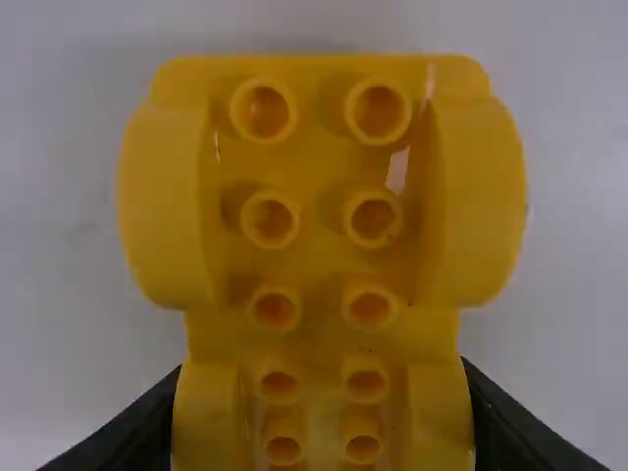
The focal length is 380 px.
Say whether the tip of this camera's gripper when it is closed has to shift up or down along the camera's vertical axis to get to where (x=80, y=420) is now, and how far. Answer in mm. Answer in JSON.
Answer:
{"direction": "down", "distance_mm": 20}

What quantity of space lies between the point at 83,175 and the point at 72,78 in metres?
0.021

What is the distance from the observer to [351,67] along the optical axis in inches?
2.38

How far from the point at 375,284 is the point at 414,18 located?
54 millimetres

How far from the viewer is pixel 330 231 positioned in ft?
0.221

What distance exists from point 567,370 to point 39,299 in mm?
147

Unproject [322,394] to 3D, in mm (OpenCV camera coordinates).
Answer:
(0, 32, 78)

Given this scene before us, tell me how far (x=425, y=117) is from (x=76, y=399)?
12.2 cm

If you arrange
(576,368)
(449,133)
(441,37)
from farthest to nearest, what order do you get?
(576,368), (441,37), (449,133)

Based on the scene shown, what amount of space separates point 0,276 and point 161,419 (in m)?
0.063

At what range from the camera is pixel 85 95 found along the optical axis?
0.082 metres

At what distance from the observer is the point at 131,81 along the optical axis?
0.081 meters

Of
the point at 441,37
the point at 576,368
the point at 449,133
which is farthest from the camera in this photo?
the point at 576,368

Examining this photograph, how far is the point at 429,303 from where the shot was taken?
0.215 ft

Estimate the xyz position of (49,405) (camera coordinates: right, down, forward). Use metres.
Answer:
(-0.081, 0.049, 0.112)

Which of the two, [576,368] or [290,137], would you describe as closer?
[290,137]

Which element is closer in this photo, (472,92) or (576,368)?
(472,92)

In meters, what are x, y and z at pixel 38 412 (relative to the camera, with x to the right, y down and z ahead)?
(-0.085, 0.052, 0.113)

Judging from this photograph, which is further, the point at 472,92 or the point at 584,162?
the point at 584,162

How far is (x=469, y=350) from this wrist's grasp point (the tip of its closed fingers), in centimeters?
4.2

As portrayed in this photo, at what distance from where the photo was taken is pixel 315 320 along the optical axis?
73 mm

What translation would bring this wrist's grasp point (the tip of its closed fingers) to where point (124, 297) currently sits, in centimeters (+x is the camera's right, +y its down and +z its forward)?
(-5.2, -1.9, 0.5)

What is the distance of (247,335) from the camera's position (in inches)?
2.89

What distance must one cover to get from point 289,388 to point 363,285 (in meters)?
0.026

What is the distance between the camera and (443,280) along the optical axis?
6.1 cm

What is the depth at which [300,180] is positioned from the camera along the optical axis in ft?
0.212

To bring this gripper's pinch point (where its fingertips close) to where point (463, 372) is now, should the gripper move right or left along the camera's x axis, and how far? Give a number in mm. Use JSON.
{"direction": "right", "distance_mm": 28}
